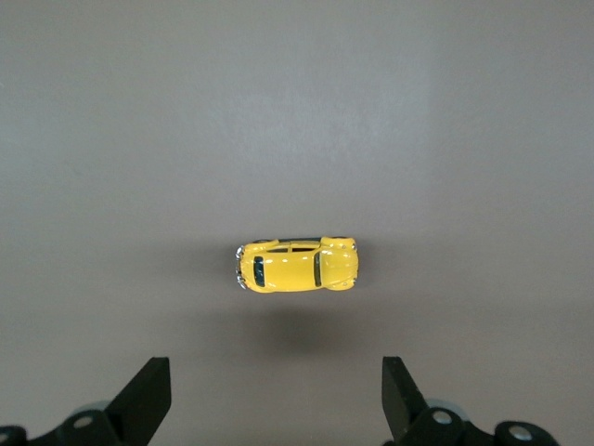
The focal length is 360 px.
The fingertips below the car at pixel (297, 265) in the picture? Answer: yes
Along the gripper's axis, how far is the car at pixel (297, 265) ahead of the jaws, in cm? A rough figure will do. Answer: 13
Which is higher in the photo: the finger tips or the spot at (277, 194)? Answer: the spot at (277, 194)
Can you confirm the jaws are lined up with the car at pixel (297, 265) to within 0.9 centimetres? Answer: no
